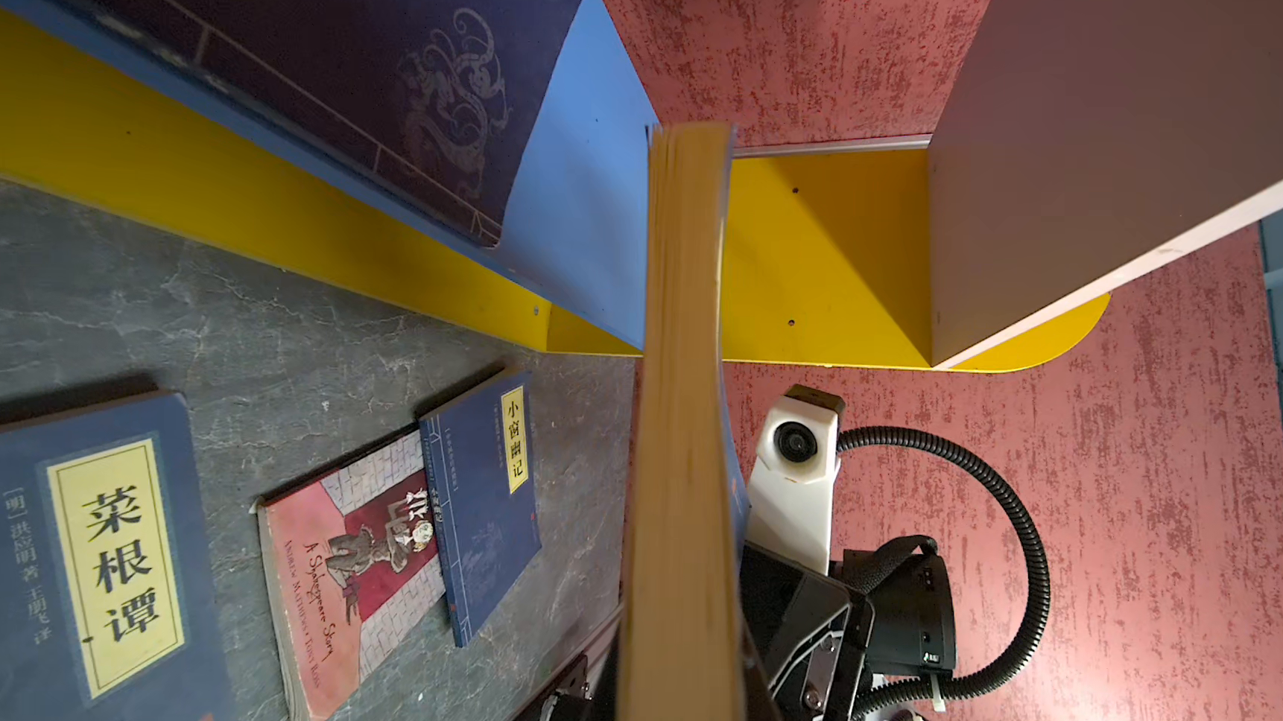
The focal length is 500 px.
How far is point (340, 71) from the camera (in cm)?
14.5
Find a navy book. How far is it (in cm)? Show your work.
Pixel: (477, 442)
Edges: (473, 388), (491, 611)
Size in pixels = √((491 − 473)² + (611 − 388)²) = 224 px
True size ≈ 18.9 cm
Depth = focal length × true size / size in pixels = 500 × 18.9 / 224 = 42.2 cm
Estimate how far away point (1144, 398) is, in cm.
74.2
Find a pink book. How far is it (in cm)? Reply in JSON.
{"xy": [348, 529], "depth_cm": 31.9}
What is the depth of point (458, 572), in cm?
40.4
